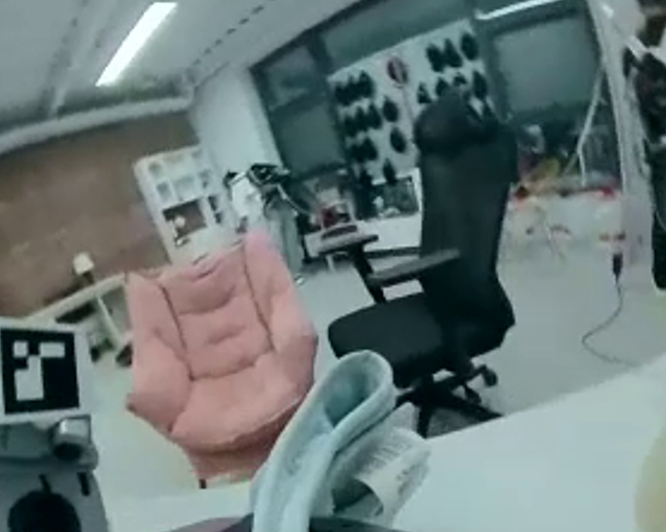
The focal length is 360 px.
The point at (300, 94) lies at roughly 4.133 meters from the camera.
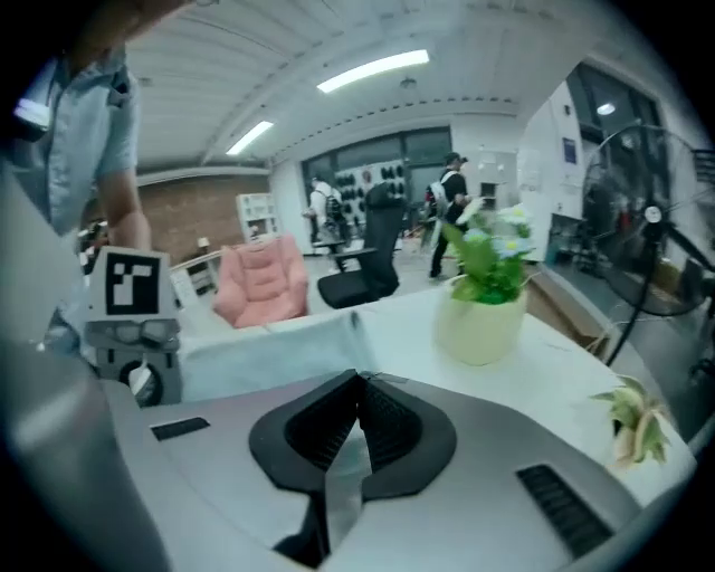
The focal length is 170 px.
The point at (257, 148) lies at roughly 2.733 meters from the camera.
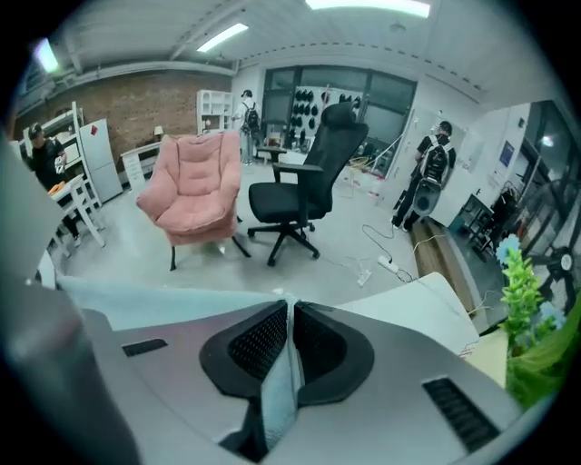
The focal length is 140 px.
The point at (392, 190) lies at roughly 1.983 meters from the camera.
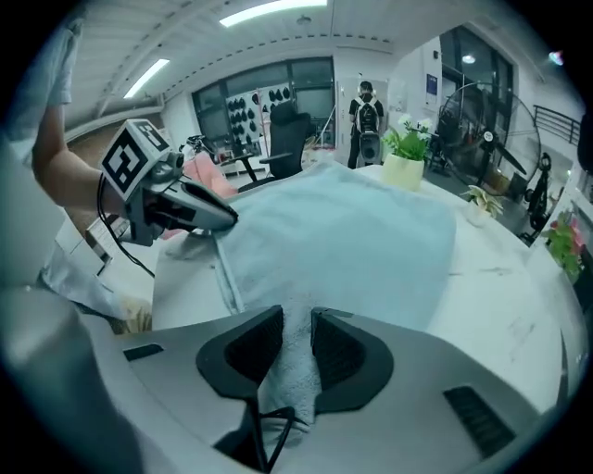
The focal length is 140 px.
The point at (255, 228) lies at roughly 0.190 meters from the camera.
